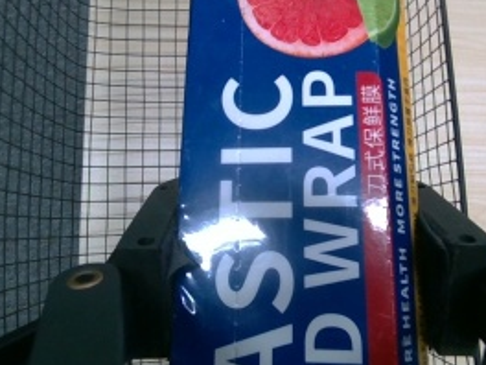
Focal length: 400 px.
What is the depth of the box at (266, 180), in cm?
8.1
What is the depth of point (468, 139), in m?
0.37
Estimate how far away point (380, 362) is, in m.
0.07
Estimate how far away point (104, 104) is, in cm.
33.5
